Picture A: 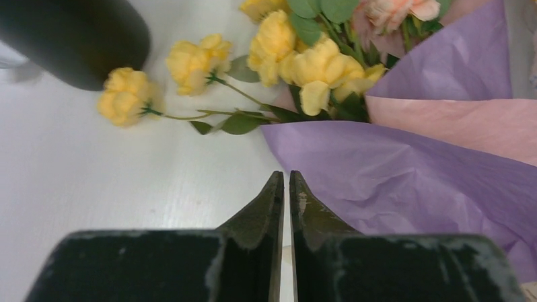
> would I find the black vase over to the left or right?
left
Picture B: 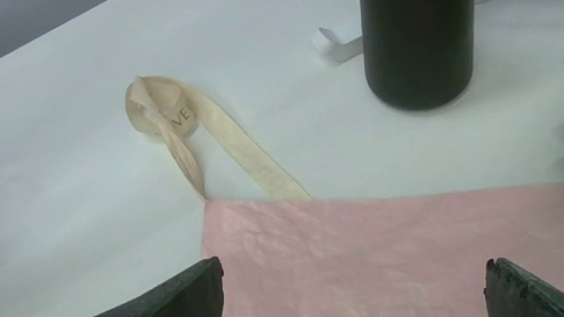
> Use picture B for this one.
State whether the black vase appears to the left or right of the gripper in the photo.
right
